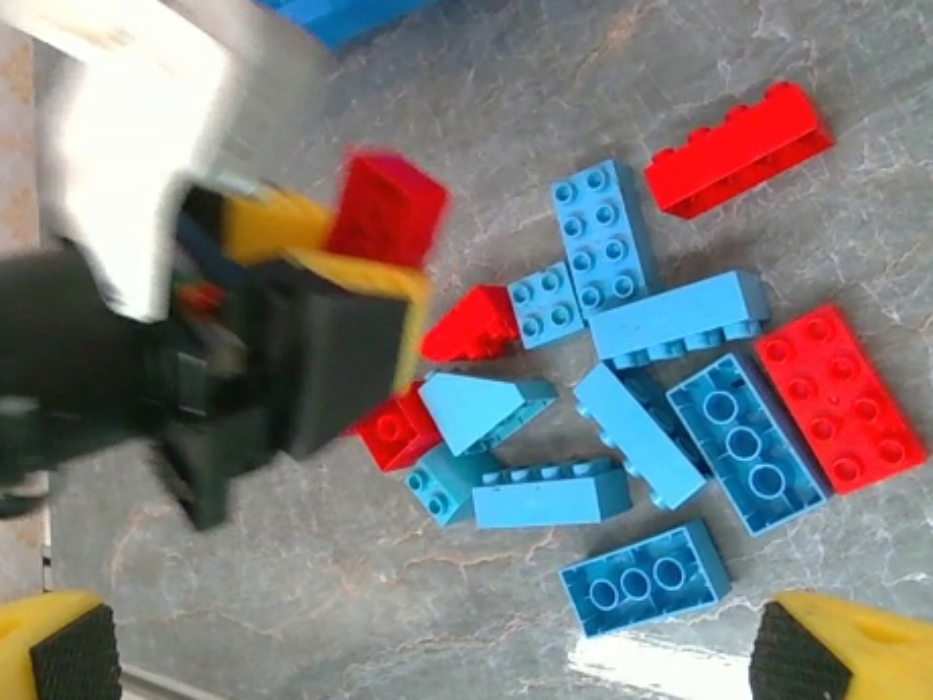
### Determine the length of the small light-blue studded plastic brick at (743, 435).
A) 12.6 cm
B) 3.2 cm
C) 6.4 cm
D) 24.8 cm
C

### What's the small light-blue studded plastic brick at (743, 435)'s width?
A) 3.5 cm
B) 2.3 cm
A

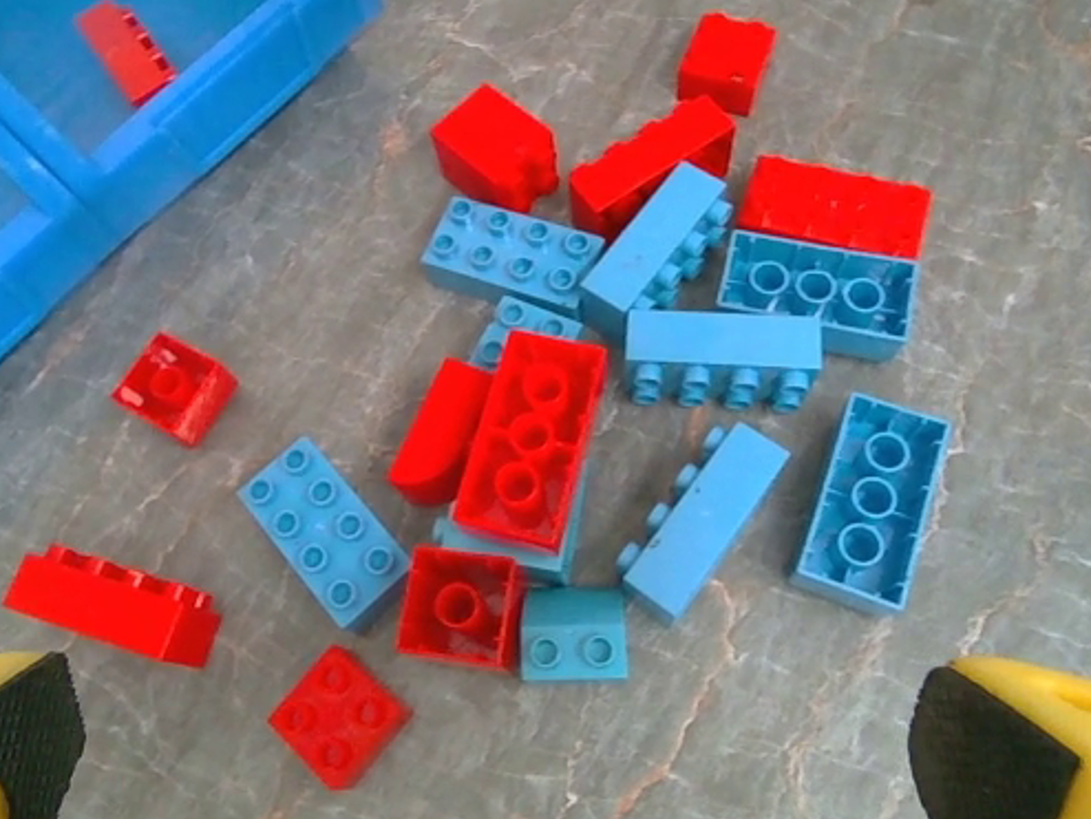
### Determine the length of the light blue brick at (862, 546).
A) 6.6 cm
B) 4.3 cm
A

